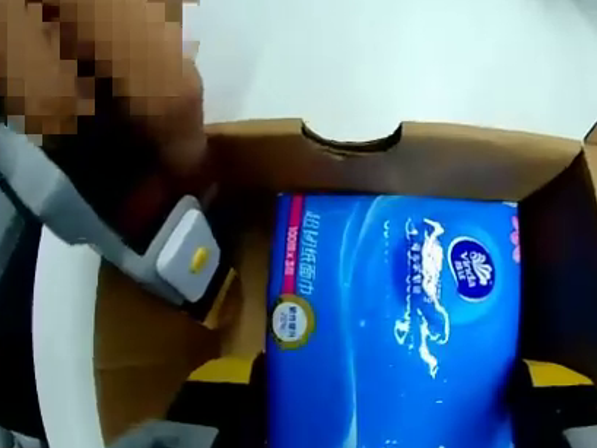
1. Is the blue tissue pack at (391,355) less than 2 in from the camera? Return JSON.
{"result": false}
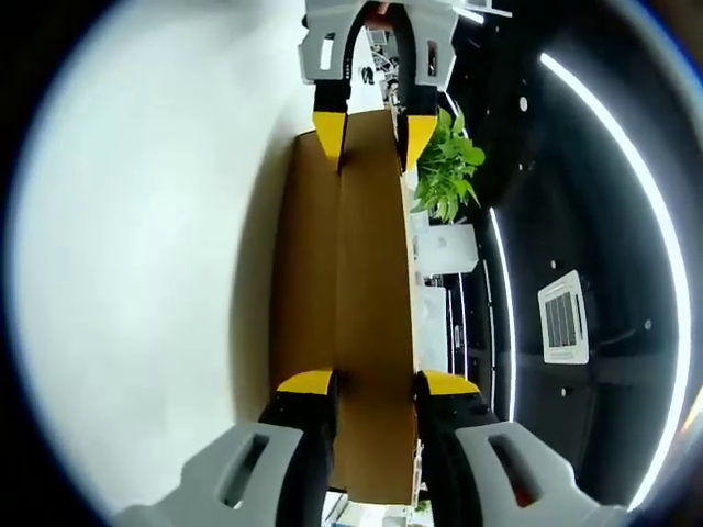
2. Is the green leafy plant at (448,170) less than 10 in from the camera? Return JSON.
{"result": false}
